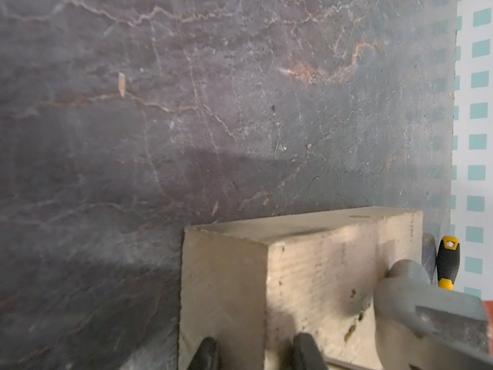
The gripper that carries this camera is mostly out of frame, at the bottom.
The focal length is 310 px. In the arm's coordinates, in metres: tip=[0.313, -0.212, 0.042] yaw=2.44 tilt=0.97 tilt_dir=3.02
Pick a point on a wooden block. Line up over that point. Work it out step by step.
Wooden block: pixel (278, 276)
Spot straight below the gripper: (254, 354)
Error right in the picture ≈ 0.000 m
Error up in the picture ≈ 0.025 m
Picture right, in the arm's axes = (cos(yaw), sin(yaw)) = (cos(2.44), sin(2.44)) = (-0.764, 0.645)
Picture up, in the arm's axes = (-sin(yaw), cos(yaw)) = (-0.645, -0.764)
Move = error right × picture right + error up × picture up = 0.000 × (-0.764, 0.645) + 0.025 × (-0.645, -0.764) = (-0.016, -0.019) m
Goal = tip + move = (0.313, -0.212) + (-0.016, -0.019) = (0.297, -0.231) m
Distance to move = √((-0.016)² + (-0.019)²) = 0.025 m
Already lined up (within 0.02 m)? 0.025 ≥ 0.02, so no
